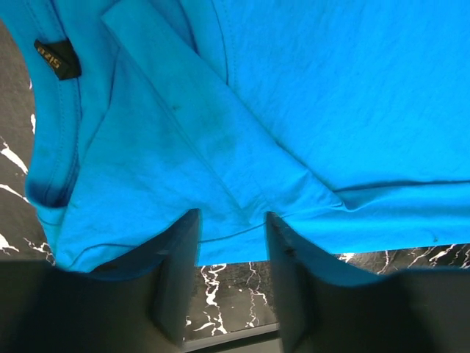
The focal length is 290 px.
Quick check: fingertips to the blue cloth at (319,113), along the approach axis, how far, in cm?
7.2 centimeters in the pointing direction.
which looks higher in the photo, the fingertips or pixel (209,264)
In the photo, the fingertips appear higher than pixel (209,264).
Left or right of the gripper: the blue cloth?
The blue cloth? right.
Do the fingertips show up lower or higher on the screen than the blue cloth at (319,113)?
In the image, the fingertips appear lower than the blue cloth at (319,113).
